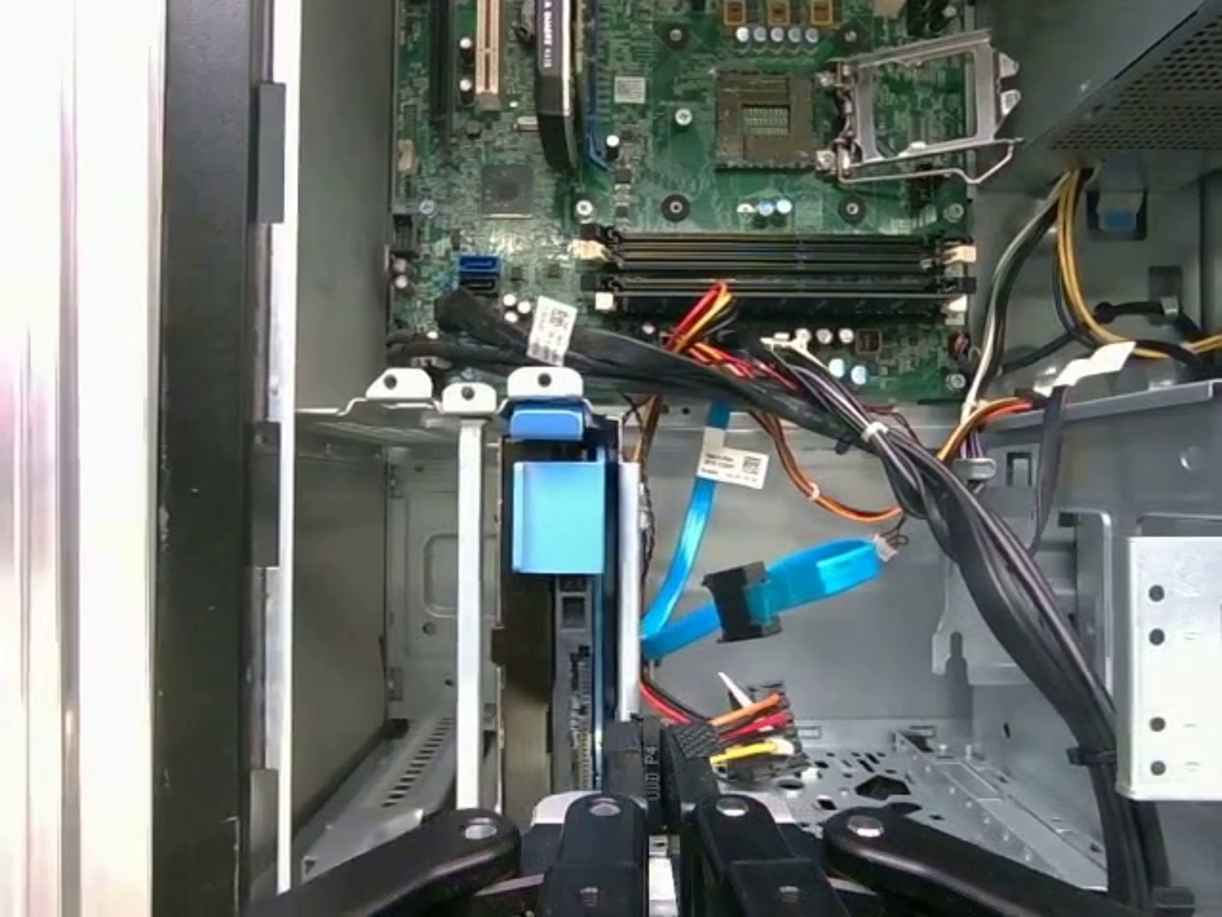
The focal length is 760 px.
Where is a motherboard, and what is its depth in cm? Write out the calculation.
Pixel: (608, 157)
Opposite edges: (394, 200), (969, 200)
Apparent size = 969 - 394 = 575 px
Physical size ≈ 24.5 cm
Distance = focal length * physical size / apparent size = 760 * 24.5 / 575 = 32.4 cm
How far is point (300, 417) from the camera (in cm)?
17.9
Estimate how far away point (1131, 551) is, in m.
0.17
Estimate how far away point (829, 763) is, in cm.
30.7
